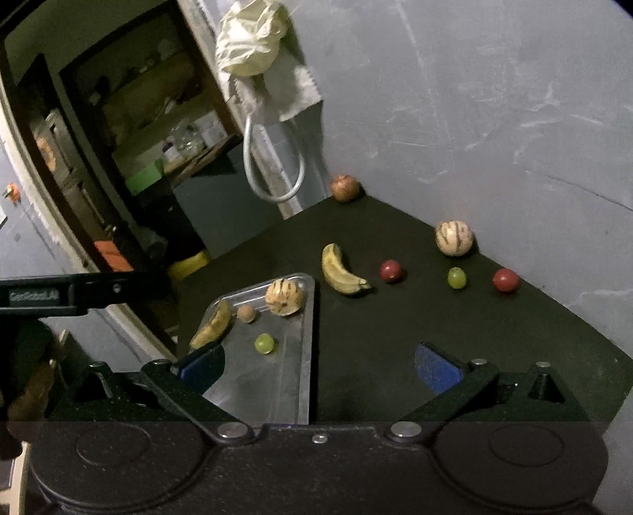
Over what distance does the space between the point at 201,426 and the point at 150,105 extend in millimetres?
2265

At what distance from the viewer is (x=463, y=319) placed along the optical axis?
30.9 centimetres

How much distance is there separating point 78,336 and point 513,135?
4.271 feet

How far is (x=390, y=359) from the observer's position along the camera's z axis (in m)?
0.310

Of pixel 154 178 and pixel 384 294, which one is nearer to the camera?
pixel 384 294

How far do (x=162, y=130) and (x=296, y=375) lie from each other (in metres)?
2.095

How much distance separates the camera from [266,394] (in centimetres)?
33.1

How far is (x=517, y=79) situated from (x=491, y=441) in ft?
0.938

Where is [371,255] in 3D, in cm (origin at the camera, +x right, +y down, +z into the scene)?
(8.1, -2.8, 46.8)

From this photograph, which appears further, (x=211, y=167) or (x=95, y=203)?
(x=95, y=203)

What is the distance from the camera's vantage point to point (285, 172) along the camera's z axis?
0.898 m

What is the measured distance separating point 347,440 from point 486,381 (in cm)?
4.8

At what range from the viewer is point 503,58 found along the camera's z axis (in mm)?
176

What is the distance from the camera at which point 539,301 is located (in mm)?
276

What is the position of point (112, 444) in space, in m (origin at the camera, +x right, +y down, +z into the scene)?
(-0.042, 0.035, 0.041)

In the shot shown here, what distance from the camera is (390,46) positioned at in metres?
0.295

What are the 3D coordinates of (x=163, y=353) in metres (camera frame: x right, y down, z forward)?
(-0.626, 0.320, 1.031)

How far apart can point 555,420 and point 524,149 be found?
0.276 meters

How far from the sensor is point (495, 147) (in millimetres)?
259

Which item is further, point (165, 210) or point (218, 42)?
point (165, 210)

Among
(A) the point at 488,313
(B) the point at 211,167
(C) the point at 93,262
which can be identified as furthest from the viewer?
(B) the point at 211,167

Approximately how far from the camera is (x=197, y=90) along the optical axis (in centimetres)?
165.5

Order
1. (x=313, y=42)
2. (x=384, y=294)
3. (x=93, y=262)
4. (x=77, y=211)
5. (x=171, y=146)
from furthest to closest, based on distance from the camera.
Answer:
(x=171, y=146) > (x=77, y=211) > (x=93, y=262) > (x=313, y=42) > (x=384, y=294)
